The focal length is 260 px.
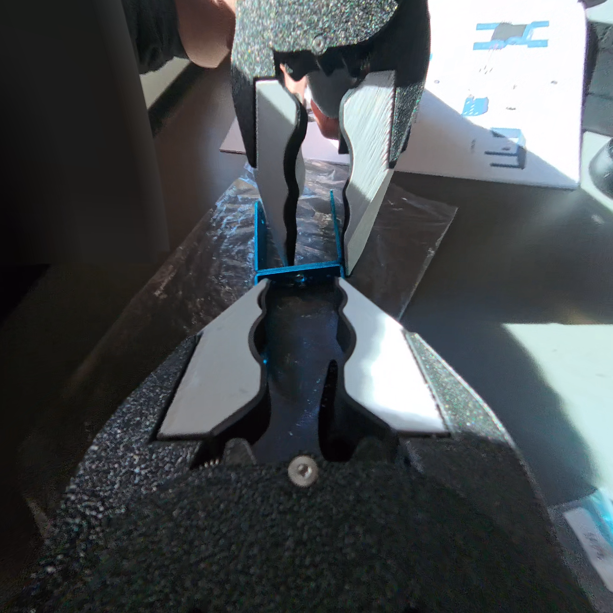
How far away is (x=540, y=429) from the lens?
0.140 metres

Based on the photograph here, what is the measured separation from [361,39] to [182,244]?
173mm

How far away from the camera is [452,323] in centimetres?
16.5

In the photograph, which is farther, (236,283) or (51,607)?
(236,283)

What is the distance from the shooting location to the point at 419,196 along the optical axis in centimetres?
19.8

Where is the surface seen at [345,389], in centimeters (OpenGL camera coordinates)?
(1.1, -2.4, -7.3)

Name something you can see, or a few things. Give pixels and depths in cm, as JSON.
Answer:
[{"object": "printed sheet", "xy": [497, 99], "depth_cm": 21.5}]

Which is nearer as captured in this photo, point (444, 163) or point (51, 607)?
point (51, 607)

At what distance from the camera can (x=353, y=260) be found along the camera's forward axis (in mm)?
163

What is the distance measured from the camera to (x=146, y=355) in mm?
183

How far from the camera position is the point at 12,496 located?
6.30 inches

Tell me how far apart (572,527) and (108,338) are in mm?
295

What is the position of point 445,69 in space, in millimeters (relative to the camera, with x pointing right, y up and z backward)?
(126, 213, -232)

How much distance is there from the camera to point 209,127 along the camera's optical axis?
253 mm

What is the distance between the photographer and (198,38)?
0.923ft

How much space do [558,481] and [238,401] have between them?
0.173 meters

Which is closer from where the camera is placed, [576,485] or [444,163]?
[576,485]

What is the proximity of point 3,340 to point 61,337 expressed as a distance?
0.165ft
